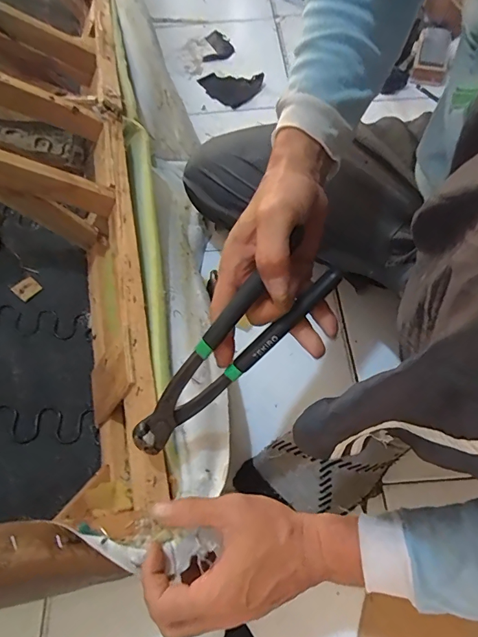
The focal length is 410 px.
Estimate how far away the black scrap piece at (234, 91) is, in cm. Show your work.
Edge pixels: (197, 80), (263, 81)
Physical size ≈ 15.0 cm
Size in the image = sqrt((263 - 197)^2 + (81 - 80)^2) = 66 px
Distance from the camera = focal length * physical size / size in the image = 410 * 15.0 / 66 = 93.2 cm
